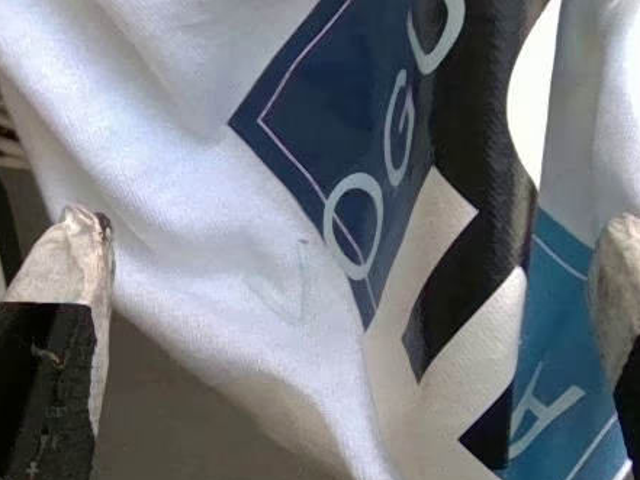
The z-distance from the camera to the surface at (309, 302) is 150 mm.
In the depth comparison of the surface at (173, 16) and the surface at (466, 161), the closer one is the surface at (466, 161).
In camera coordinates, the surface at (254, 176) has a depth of 150 mm.
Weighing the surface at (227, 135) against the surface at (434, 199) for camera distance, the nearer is the surface at (434, 199).
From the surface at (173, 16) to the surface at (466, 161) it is 51 mm.
